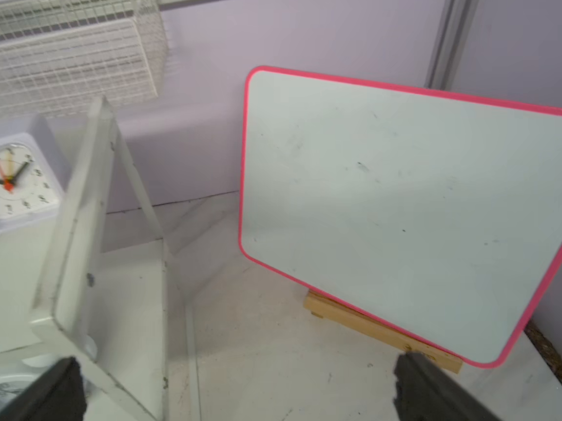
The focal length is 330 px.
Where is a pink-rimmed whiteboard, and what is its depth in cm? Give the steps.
Pixel: (419, 199)
Opposite edges: (404, 332), (438, 92)
Size in the image = √((438 - 404)² + (332 - 92)²) = 242 px
True size ≈ 27.5 cm
Distance from the camera = focal length · true size / size in the image = 330 · 27.5 / 242 = 37.5 cm
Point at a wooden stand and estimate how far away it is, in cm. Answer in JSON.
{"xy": [321, 307], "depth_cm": 45.2}
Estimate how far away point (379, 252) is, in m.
0.398
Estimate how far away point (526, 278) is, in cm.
32.1
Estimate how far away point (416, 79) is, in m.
0.581
